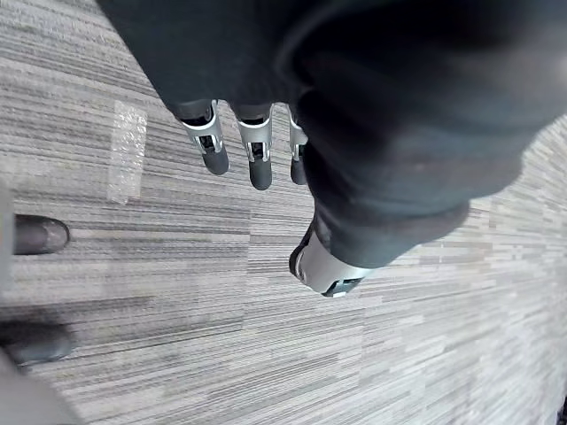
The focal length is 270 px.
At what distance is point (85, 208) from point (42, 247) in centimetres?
8.6

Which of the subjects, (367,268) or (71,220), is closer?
(367,268)

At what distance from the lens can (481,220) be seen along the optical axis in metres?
1.355

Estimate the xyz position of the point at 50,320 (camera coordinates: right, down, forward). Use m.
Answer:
(-0.408, 0.163, 0.457)

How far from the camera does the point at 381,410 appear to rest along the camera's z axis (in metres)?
1.026

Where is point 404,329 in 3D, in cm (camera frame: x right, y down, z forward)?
(44.7, 41.3, 105.6)

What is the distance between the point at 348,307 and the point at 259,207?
0.455 metres

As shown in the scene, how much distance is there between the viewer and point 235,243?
0.615m

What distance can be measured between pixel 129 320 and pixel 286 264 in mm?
358

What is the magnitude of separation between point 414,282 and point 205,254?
83.9 cm

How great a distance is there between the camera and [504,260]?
159.0 cm

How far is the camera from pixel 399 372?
3.491ft

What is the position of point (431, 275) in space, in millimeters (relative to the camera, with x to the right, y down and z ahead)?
(590, 215, 1127)

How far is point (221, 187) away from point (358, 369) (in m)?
0.764

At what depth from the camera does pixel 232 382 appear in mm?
653

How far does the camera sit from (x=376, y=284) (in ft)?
3.028

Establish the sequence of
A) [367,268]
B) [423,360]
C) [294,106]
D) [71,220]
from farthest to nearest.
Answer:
[423,360], [71,220], [367,268], [294,106]

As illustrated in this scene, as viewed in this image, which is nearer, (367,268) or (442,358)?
(367,268)

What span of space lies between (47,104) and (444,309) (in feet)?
4.836

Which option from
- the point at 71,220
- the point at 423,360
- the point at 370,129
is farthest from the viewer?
the point at 423,360

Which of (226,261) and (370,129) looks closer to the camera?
(370,129)

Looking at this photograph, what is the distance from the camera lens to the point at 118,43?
1.504 feet

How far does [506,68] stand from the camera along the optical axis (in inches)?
1.60
